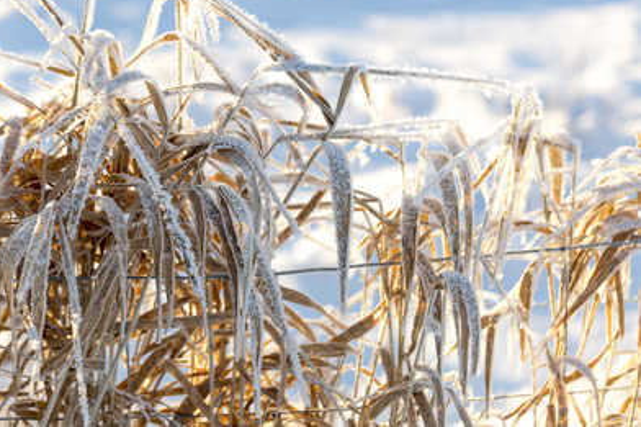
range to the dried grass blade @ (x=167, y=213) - 1.40 m
